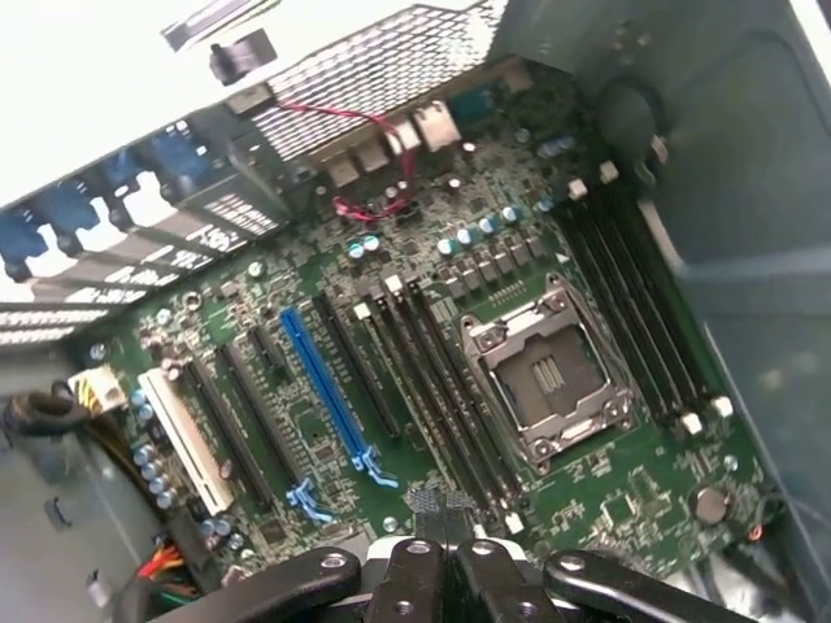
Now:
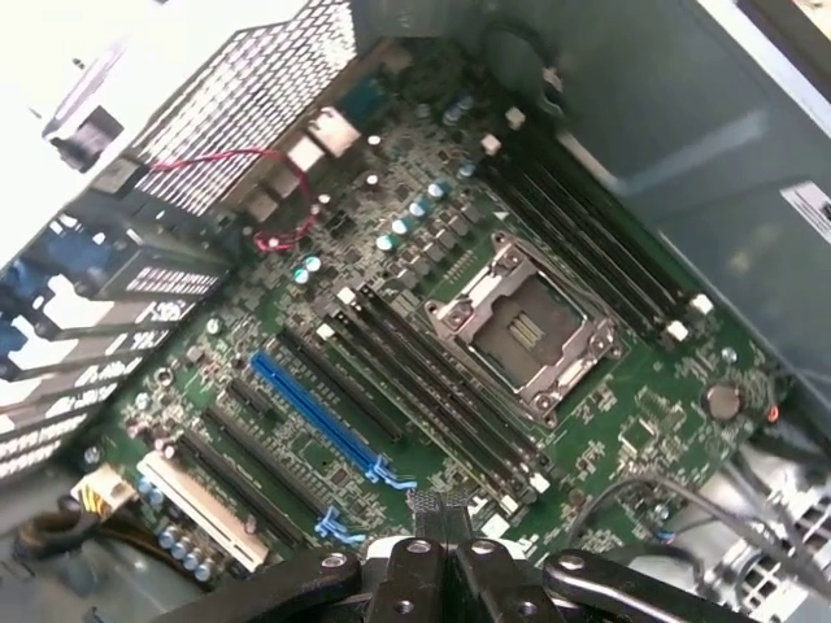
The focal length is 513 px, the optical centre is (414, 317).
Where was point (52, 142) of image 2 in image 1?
[212, 46]
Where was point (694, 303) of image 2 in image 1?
[715, 403]
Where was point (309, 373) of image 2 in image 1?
[331, 344]
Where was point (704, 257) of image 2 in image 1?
[740, 363]
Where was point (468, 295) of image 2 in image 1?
[506, 322]
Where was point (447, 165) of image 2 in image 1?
[527, 194]
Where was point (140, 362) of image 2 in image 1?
[175, 280]
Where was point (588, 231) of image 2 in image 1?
[638, 301]
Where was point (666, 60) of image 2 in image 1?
[784, 168]
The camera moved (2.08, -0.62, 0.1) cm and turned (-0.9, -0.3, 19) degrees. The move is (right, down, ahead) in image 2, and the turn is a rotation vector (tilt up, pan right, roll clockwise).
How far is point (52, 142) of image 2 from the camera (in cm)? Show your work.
In image 1: (212, 46)
Lens distortion: small
With the camera's turn undone = (212, 46) rotated by (0.9, 0.3, -19) degrees = (135, 117)
Disparity in x = 135 − 52 = 83 px
Pixels from centre = 135 − 414 = -279 px
Depth = (focal length × move right − pixels from centre × move ahead) ÷ disparity = (513 × 2.08 − (-279) × 0.1) ÷ 83 = (1067.04 − (-27.9)) ÷ 83 = 1094.94 ÷ 83 = 13.2 cm
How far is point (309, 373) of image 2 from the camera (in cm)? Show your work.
In image 1: (331, 344)
Lens distortion: small
With the camera's turn undone = (331, 344) rotated by (0.9, 0.3, -19) degrees = (346, 361)
Disparity in x = 346 − 309 = 37 px
Pixels from centre = 346 − 414 = -68 px
Depth = (focal length × move right − pixels from centre × move ahead) ÷ disparity = (513 × 2.08 − (-68) × 0.1) ÷ 37 = (1067.04 − (-6.8)) ÷ 37 = 1073.84 ÷ 37 = 29.0 cm
